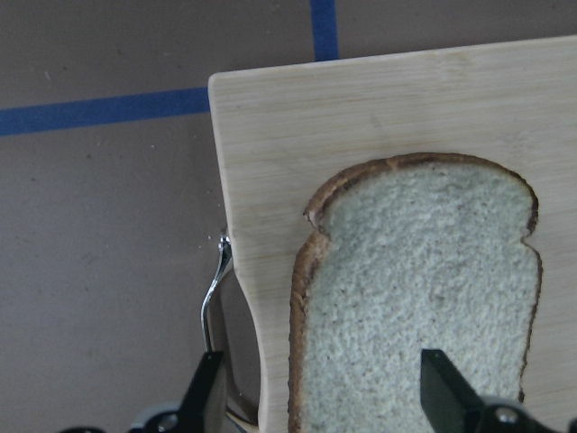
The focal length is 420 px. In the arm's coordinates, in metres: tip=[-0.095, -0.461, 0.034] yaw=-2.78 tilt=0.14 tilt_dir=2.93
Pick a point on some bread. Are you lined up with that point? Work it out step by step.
Bread: pixel (424, 298)
Spot straight below the gripper: (315, 350)
Offset right in the image ≈ 0.046 m
Offset up in the image ≈ 0.020 m
Image right, in the arm's axes = (cos(yaw), sin(yaw)) = (cos(-2.78), sin(-2.78)) = (-0.935, -0.354)
Image up, in the arm's axes = (-sin(yaw), cos(yaw)) = (0.354, -0.935)
Move = offset right × image right + offset up × image up = 0.046 × (-0.935, -0.354) + 0.020 × (0.354, -0.935) = (-0.036, -0.035) m
Target = tip + move = (-0.095, -0.461) + (-0.036, -0.035) = (-0.131, -0.496) m
Length of the move = √((-0.036)² + (-0.035)²) = 0.050 m
Lined up (within 0.02 m)? 0.050 ≥ 0.02, so no
